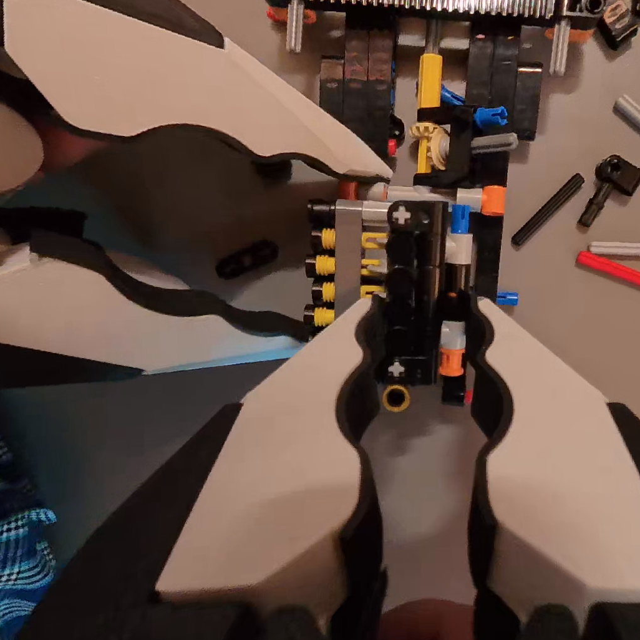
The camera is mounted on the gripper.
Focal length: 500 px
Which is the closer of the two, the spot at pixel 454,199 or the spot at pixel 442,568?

the spot at pixel 454,199

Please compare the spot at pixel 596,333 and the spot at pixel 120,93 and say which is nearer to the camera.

the spot at pixel 120,93

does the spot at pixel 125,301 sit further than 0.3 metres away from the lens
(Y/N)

N

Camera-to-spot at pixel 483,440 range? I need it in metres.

0.181 metres

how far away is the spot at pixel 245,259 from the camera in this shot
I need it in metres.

0.194 metres

